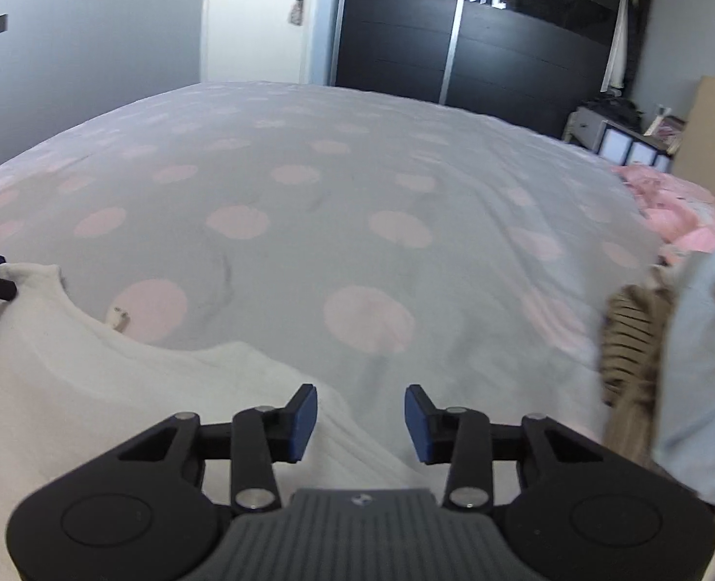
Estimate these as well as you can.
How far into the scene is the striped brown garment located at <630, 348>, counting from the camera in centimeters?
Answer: ~21.7 cm.
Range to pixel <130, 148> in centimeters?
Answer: ~53.1 cm.
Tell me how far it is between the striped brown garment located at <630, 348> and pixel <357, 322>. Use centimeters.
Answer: ~21.4 cm.
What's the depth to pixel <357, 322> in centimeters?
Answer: ~26.0 cm.
